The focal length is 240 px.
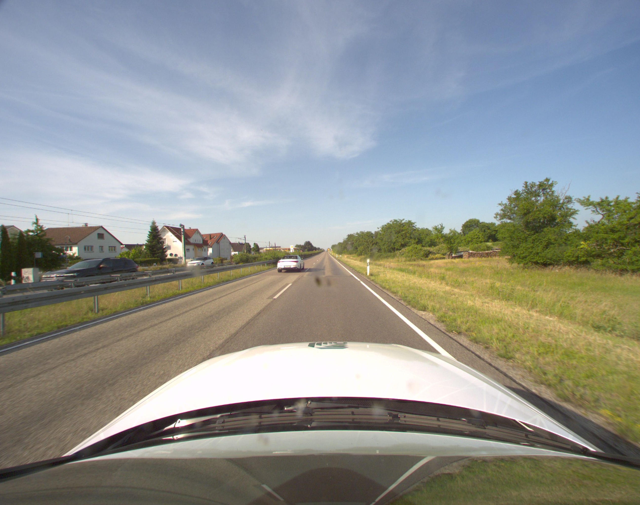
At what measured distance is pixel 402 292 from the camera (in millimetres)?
8888

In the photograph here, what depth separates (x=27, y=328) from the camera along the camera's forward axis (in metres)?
5.26

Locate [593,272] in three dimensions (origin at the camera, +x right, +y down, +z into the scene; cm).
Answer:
(1673, 133, 1488)

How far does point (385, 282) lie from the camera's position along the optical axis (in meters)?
12.3

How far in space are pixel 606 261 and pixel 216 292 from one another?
20.9 m

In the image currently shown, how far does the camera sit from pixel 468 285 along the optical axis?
43.5ft

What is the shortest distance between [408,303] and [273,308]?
3.96 meters

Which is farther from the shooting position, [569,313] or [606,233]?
[606,233]

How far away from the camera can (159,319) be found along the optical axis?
228 inches

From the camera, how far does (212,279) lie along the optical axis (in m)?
14.4

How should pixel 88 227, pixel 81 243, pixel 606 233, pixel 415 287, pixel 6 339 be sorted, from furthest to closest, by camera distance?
pixel 88 227, pixel 81 243, pixel 606 233, pixel 415 287, pixel 6 339

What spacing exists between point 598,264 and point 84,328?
23.0m

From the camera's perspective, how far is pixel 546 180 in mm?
19230

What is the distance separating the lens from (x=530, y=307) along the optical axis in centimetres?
809

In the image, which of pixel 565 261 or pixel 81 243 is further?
pixel 81 243

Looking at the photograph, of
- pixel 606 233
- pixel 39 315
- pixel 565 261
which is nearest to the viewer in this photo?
pixel 39 315

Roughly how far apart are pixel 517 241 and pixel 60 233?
78312 millimetres

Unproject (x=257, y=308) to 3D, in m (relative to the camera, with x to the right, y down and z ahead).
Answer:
(-1.88, 1.59, 6.69)

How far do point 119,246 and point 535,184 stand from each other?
77.0 meters

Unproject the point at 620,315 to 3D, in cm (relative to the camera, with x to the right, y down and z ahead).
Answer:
(980, 212, 794)

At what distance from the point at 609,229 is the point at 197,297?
21231 millimetres

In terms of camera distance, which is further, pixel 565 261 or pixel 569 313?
pixel 565 261

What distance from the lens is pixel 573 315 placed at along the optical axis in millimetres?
6773
